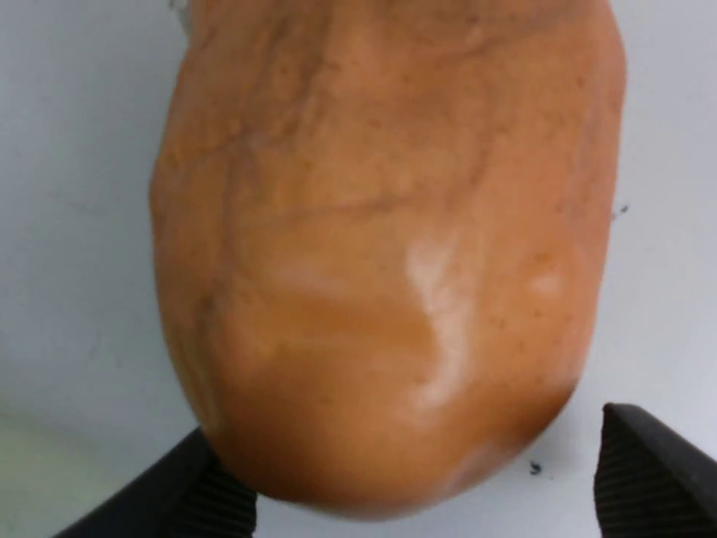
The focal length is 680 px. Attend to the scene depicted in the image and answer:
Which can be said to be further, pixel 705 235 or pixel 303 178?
pixel 705 235

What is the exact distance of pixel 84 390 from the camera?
14.2 cm

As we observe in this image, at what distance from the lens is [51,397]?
14.3cm

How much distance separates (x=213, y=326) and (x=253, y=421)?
1.2 cm

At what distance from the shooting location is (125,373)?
141mm

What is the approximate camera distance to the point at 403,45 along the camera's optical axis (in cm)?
8.2

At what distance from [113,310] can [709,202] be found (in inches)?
4.57

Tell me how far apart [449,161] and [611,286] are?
0.059 meters

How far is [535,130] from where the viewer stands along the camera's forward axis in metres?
0.085

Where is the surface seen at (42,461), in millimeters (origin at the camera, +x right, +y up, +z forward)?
(-65, -40, 144)

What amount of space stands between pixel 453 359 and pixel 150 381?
0.084 m

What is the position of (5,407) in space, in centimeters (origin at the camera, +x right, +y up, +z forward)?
(-7.3, -2.9, 14.5)

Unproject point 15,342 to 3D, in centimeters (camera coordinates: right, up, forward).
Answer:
(-7.0, -1.5, 14.4)

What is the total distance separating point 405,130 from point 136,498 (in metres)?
0.057

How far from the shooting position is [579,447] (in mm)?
124

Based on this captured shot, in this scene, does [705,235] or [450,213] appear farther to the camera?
[705,235]

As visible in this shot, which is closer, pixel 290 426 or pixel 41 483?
pixel 290 426

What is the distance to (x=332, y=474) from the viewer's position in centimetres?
7.8

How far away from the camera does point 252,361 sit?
3.09 inches

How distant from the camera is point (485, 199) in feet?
0.265

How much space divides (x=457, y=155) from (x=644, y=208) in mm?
57
